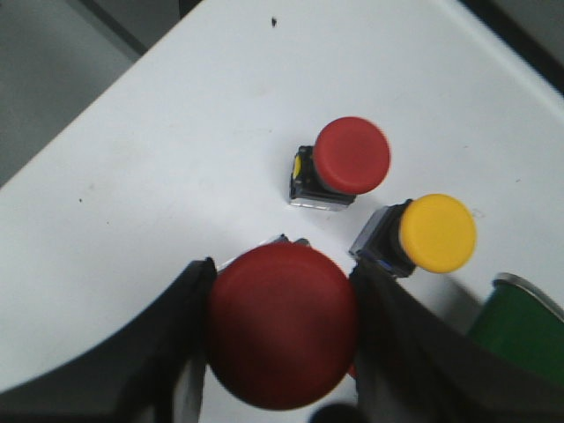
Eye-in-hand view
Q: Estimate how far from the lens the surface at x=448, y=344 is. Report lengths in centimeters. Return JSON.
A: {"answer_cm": 8.0}
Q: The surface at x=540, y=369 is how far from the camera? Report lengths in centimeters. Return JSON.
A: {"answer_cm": 21.0}
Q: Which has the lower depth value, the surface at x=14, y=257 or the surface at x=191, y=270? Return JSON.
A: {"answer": "surface at x=191, y=270"}
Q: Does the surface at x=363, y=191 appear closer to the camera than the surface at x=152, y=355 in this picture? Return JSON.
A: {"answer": false}
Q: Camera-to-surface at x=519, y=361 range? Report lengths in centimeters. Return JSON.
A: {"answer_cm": 20.9}
